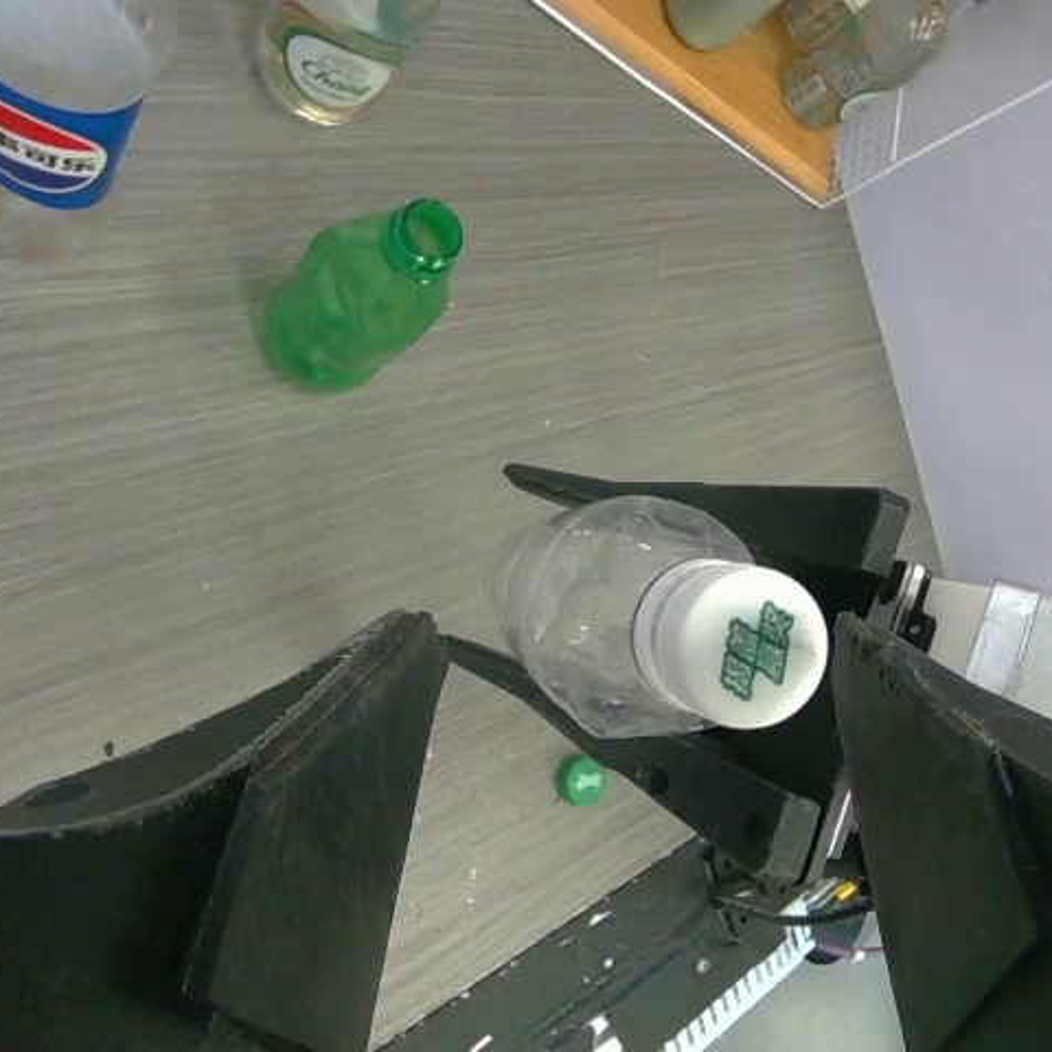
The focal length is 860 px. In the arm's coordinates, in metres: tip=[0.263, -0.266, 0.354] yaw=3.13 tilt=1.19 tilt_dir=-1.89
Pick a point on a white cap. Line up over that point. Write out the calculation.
White cap: at (739, 645)
Going straight down, the gripper lands at: (209, 683)
Offset right in the picture ≈ 0.020 m
Offset up in the picture ≈ -0.001 m
Picture right, in the arm's axes = (cos(yaw), sin(yaw)) = (cos(3.13), sin(3.13)) = (-1.000, 0.012)
Picture up, in the arm's axes = (-sin(yaw), cos(yaw)) = (-0.012, -1.000)
Move = offset right · picture right + offset up · picture up = 0.020 · (-1.000, 0.012) + (-0.001) · (-0.012, -1.000) = (-0.020, 0.001) m
Target = tip + move = (0.263, -0.266) + (-0.020, 0.001) = (0.243, -0.265) m
Length of the move = √((-0.020)² + 0.001²) = 0.02002 m
Already lined up (within 0.02 m)? 0.02002 ≥ 0.02, so no
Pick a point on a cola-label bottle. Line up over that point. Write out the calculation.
Cola-label bottle: at (49, 110)
Going straight down, the gripper lands at: (209, 683)
Offset right in the picture ≈ -0.094 m
Offset up in the picture ≈ 0.179 m
Picture right, in the arm's axes = (cos(yaw), sin(yaw)) = (cos(3.13), sin(3.13)) = (-1.000, 0.012)
Picture up, in the arm's axes = (-sin(yaw), cos(yaw)) = (-0.012, -1.000)
Move = offset right · picture right + offset up · picture up = -0.094 · (-1.000, 0.012) + 0.179 · (-0.012, -1.000) = (0.092, -0.180) m
Target = tip + move = (0.263, -0.266) + (0.092, -0.180) = (0.355, -0.446) m
Length of the move = √(0.092² + (-0.180)²) = 0.202 m
Already lined up (within 0.02 m)? 0.202 ≥ 0.02, so no
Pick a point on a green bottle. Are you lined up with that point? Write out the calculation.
Green bottle: at (347, 318)
Going straight down, the gripper lands at: (209, 683)
Offset right in the picture ≈ 0.020 m
Offset up in the picture ≈ 0.154 m
Picture right, in the arm's axes = (cos(yaw), sin(yaw)) = (cos(3.13), sin(3.13)) = (-1.000, 0.012)
Picture up, in the arm's axes = (-sin(yaw), cos(yaw)) = (-0.012, -1.000)
Move = offset right · picture right + offset up · picture up = 0.020 · (-1.000, 0.012) + 0.154 · (-0.012, -1.000) = (-0.022, -0.154) m
Target = tip + move = (0.263, -0.266) + (-0.022, -0.154) = (0.241, -0.420) m
Length of the move = √((-0.022)² + (-0.154)²) = 0.156 m
Lined up (within 0.02 m)? 0.156 ≥ 0.02, so no
